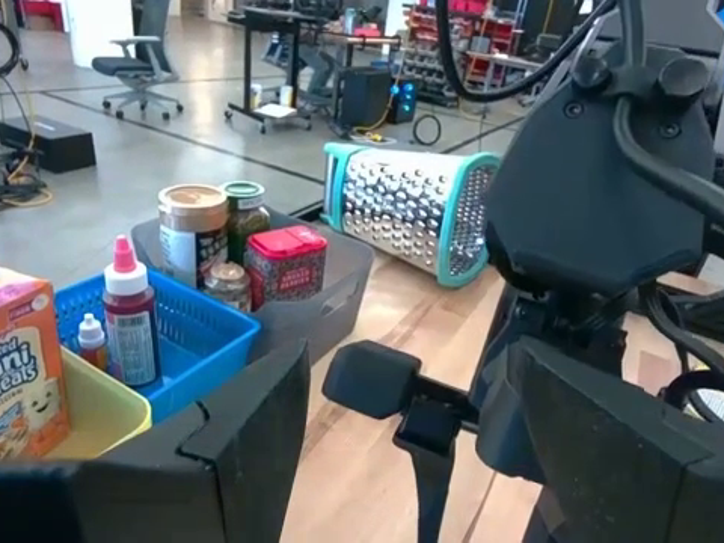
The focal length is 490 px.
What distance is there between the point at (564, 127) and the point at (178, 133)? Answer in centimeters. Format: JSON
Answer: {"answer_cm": 405.8}
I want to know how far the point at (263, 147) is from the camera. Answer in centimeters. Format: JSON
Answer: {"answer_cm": 370.2}
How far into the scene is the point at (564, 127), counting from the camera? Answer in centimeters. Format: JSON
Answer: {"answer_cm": 15.0}
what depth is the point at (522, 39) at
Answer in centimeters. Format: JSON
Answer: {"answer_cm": 472.8}
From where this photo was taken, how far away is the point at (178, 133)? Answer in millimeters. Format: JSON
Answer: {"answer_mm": 3790}
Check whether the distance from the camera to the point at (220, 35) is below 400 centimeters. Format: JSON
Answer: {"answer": false}
